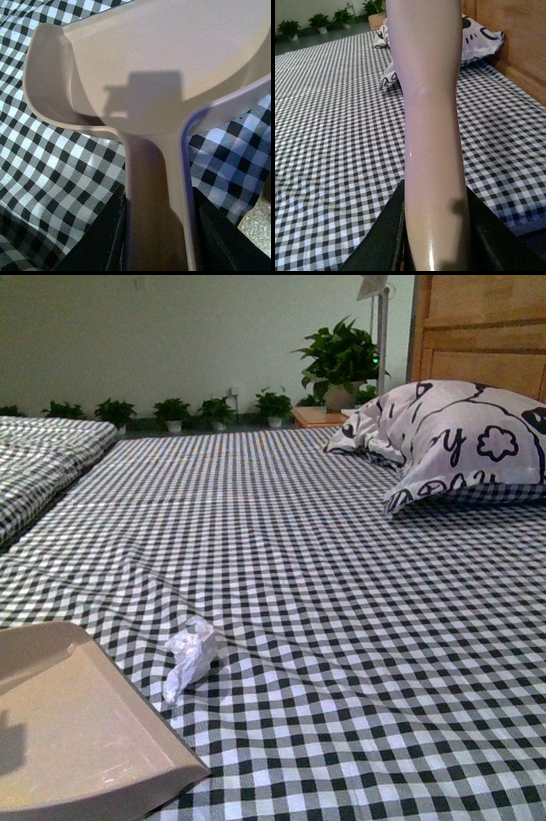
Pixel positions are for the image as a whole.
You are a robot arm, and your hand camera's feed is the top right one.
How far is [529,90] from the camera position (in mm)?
616

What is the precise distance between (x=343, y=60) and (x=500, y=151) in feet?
3.06

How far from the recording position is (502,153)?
45.8cm

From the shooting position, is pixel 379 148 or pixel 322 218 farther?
pixel 379 148

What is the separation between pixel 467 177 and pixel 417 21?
1.207 ft

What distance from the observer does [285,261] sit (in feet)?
1.20

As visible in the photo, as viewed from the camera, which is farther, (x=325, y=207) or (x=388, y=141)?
(x=388, y=141)

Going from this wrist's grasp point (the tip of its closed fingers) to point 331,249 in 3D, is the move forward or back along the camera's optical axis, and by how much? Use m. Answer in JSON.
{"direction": "forward", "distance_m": 0.266}

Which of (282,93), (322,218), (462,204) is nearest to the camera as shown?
(462,204)

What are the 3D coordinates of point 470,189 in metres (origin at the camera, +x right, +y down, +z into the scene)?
(0.111, 0.098, 0.408)

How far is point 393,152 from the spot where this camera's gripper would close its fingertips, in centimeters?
42.9

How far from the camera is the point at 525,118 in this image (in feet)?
1.73

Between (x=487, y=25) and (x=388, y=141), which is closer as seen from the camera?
(x=388, y=141)

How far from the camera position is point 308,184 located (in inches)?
19.24

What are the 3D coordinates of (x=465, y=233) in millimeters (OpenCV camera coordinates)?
(19, 33, 74)

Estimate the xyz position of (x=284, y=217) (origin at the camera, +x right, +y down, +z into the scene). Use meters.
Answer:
(-0.245, 0.159, 0.432)

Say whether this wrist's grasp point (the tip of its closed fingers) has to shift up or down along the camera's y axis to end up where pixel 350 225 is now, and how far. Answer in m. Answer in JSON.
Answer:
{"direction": "down", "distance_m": 0.135}

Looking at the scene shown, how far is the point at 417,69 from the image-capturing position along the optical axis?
0.10 metres

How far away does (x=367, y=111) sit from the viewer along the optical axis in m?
0.69

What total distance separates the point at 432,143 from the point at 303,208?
0.44 meters

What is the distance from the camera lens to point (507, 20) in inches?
25.12

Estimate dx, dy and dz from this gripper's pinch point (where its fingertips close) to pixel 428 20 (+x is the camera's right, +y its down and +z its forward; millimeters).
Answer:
(-1, -76, 1)

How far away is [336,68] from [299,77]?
177 mm

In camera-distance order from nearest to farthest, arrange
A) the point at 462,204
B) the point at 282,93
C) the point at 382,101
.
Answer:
1. the point at 462,204
2. the point at 382,101
3. the point at 282,93

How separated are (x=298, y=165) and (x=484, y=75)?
60.6cm

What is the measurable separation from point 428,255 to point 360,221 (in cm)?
36.0

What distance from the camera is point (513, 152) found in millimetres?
455
